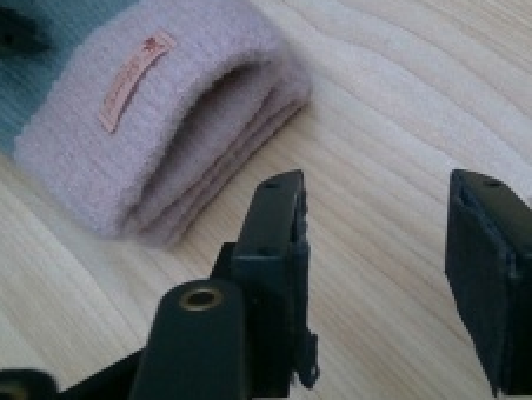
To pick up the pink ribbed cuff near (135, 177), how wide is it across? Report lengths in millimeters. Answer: 80 mm.
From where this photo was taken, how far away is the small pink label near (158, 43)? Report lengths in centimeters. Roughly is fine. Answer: 15 cm.
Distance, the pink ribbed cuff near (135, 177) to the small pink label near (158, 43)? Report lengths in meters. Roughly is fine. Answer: 0.04 m.
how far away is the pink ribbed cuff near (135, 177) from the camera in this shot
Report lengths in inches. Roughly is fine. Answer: 5 in.
